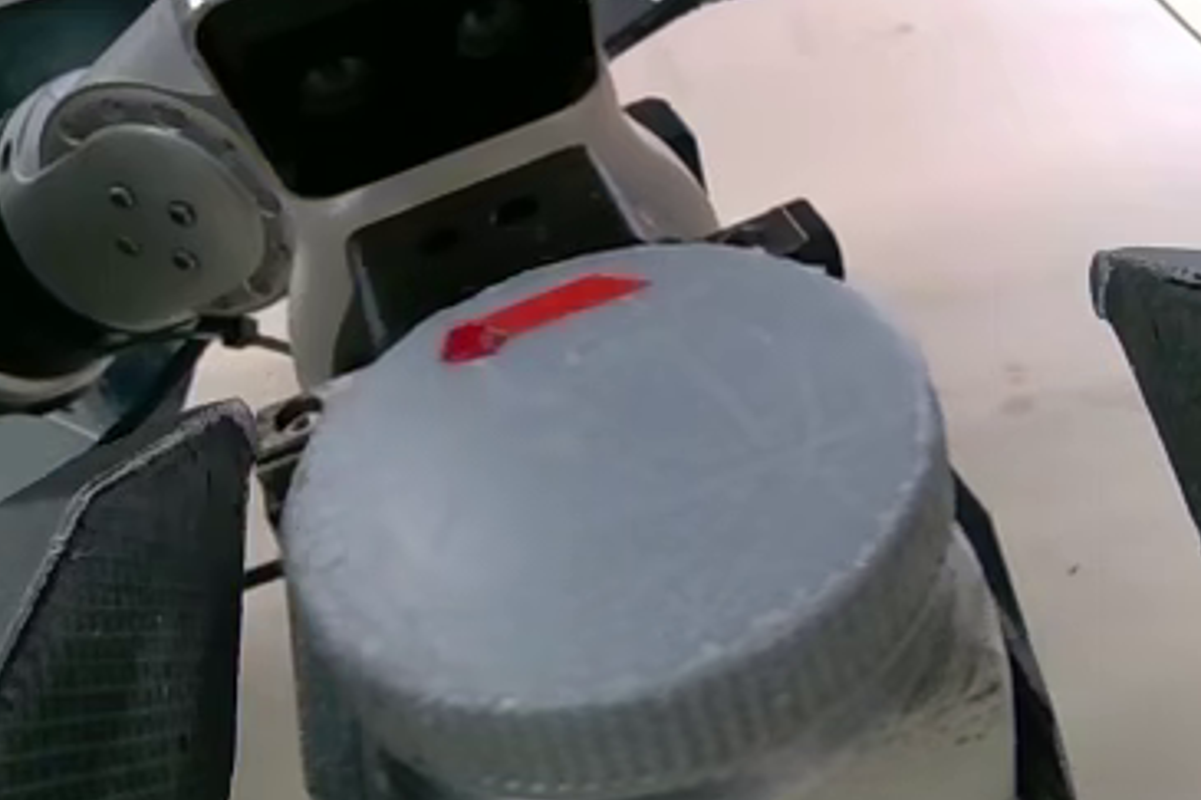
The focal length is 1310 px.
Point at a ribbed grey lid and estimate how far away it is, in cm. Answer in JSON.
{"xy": [607, 558], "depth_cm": 8.0}
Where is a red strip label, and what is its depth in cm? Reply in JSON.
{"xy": [475, 337], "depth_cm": 10.3}
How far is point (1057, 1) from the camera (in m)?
0.57
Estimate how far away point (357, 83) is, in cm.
13.6
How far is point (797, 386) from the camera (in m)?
0.09
